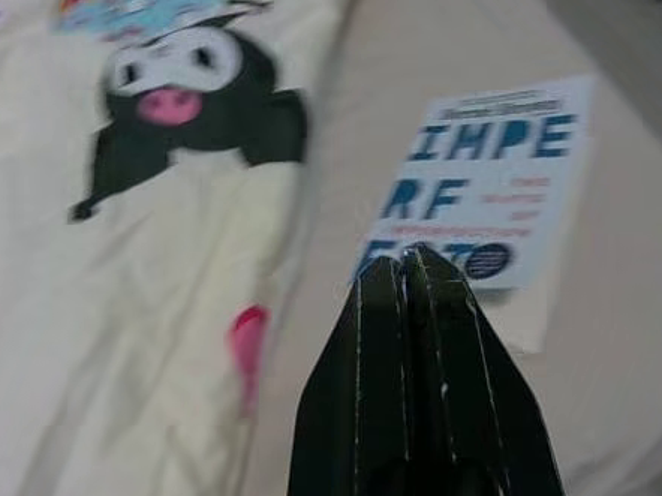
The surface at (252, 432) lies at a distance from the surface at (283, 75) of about 26.9 cm.
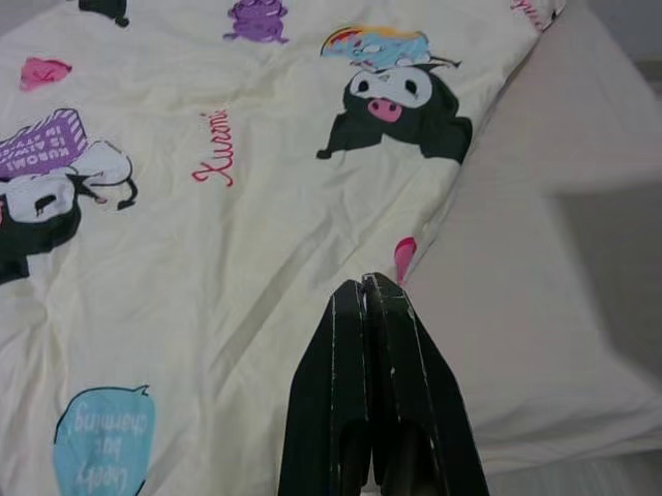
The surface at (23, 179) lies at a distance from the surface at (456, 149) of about 46.9 cm.
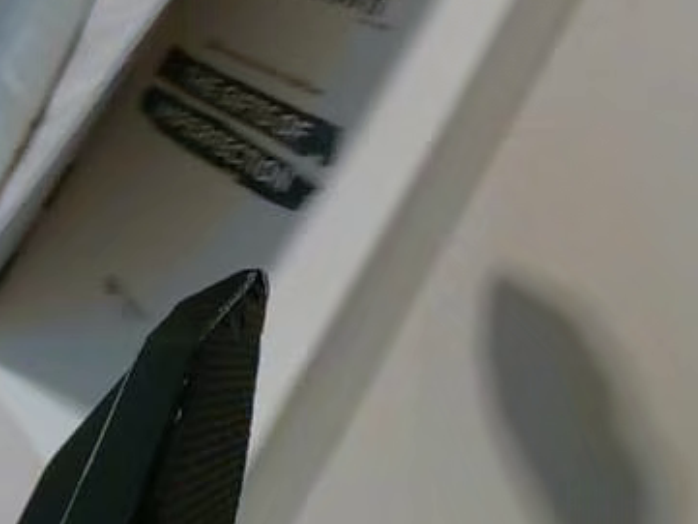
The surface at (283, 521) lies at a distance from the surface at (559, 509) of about 5.9 cm.
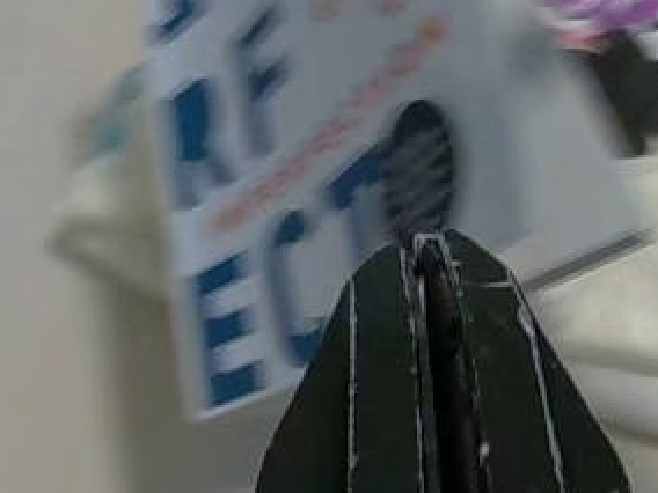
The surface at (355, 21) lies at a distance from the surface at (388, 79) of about 2.2 cm.
